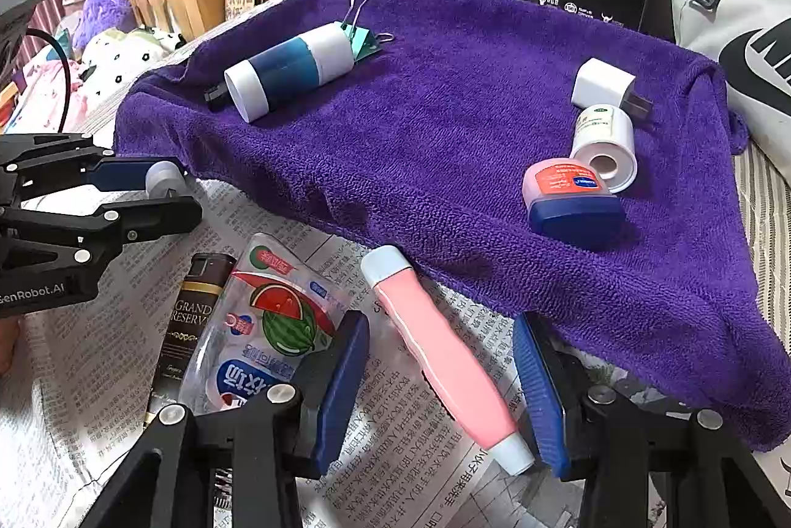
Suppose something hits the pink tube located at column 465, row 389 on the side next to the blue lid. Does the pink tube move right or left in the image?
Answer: left
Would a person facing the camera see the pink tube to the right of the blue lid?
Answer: yes
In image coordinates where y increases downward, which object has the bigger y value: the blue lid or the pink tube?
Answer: the pink tube
